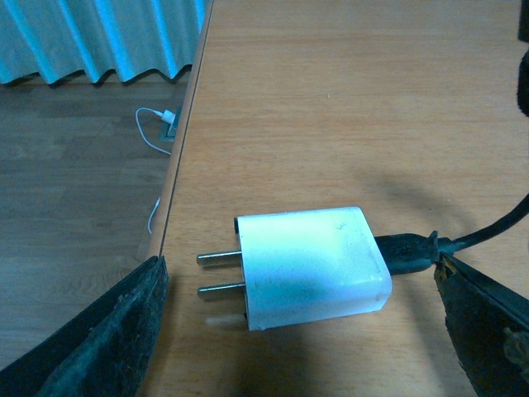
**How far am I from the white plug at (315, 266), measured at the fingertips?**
1.0 cm

